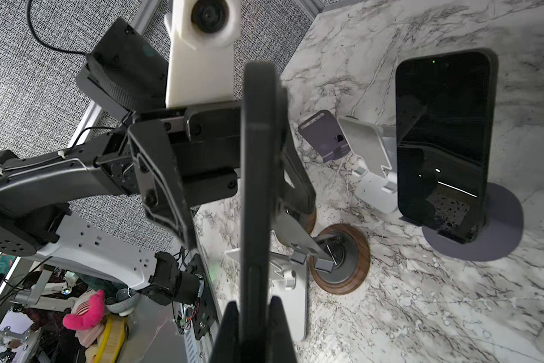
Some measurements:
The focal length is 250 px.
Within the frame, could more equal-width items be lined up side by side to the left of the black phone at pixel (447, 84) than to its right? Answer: Yes.
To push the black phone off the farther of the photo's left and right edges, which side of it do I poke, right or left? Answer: Right.
